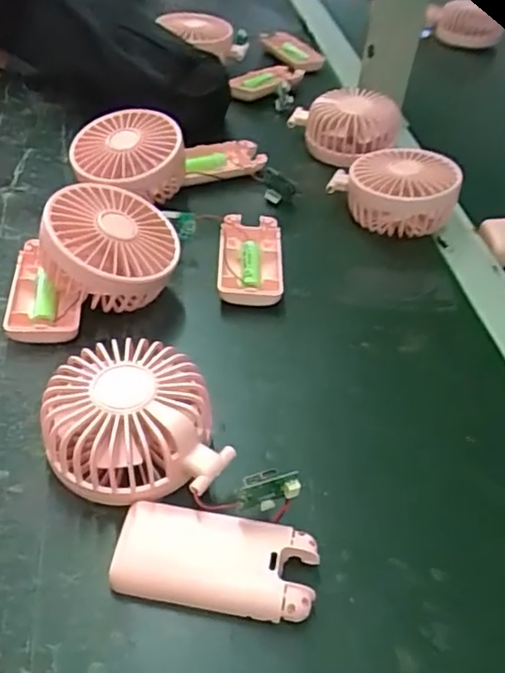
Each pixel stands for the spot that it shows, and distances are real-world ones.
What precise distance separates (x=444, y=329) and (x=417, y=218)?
0.11 m

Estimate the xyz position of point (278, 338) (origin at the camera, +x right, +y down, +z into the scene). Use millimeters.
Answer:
(18, 2, 414)

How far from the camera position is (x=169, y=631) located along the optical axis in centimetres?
27.4

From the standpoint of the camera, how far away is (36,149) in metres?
0.55

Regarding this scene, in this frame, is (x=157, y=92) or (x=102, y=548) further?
(x=157, y=92)

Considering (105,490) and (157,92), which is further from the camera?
(157,92)

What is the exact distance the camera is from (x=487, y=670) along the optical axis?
0.882 ft

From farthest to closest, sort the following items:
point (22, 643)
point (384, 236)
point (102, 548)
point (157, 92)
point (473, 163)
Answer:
point (473, 163) > point (157, 92) > point (384, 236) > point (102, 548) > point (22, 643)

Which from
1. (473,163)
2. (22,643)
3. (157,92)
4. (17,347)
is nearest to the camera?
(22,643)

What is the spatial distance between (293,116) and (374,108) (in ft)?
0.27

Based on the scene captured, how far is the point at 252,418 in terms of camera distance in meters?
0.37

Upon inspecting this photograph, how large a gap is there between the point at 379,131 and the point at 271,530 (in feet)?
1.36

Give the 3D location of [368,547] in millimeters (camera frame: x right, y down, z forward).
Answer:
(60, 109, 310)

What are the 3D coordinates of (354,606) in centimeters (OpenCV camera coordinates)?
(4.8, 12.8, 28.4)

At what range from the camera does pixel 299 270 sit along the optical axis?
0.46 m

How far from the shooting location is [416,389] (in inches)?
15.24

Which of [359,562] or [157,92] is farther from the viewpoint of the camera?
[157,92]

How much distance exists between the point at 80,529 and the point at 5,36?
53.4 cm

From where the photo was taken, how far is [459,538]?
317mm

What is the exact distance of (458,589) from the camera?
0.30m

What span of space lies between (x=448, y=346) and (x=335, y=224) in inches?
6.07

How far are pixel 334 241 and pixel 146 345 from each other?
0.22 meters

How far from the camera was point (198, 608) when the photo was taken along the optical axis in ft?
0.91
